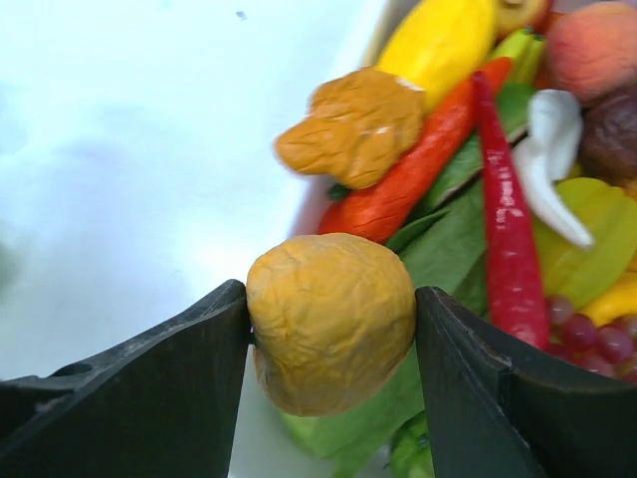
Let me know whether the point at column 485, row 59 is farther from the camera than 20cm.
Yes

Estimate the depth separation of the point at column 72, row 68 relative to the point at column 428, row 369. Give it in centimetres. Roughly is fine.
33

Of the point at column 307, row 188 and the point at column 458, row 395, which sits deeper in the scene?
point at column 307, row 188

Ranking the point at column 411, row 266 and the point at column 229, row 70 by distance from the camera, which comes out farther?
point at column 229, row 70

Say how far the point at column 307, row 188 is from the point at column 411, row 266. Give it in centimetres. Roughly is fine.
8

